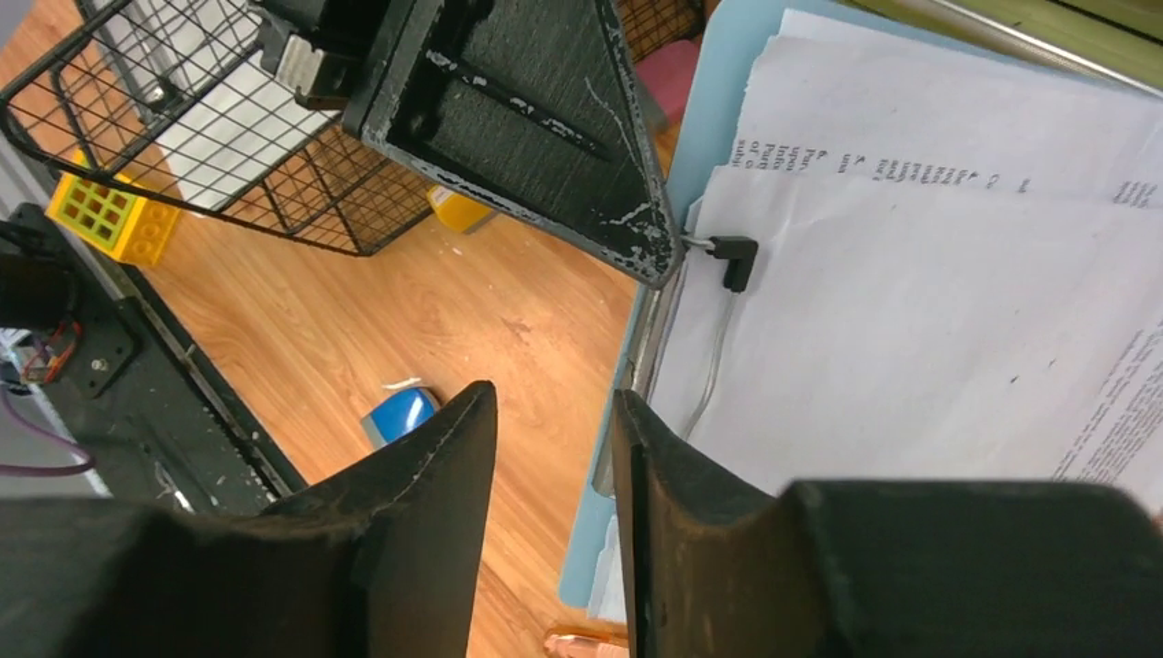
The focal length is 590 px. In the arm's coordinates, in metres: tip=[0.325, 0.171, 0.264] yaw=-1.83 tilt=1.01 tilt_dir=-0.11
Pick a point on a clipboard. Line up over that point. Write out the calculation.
Clipboard: pixel (933, 303)
Where the gripper would land: (654, 393)
Gap right in the image: about 0.113 m
Gap up in the image: about 0.030 m
Image right, in the arm's axes = (cos(yaw), sin(yaw)) = (cos(-1.83), sin(-1.83)) = (-0.256, -0.967)
Image up, in the arm's axes = (-sin(yaw), cos(yaw)) = (0.967, -0.256)
Move = gap right * image right + gap up * image up = 0.113 * (-0.256, -0.967) + 0.030 * (0.967, -0.256) = (0.000, -0.117) m
Target = tip + move = (0.325, 0.171) + (0.000, -0.117) = (0.325, 0.054) m
Distance to move = sqrt(0.000^2 + (-0.117)^2) = 0.117 m
Already lined up (within 0.02 m)? 0.117 >= 0.02, so no
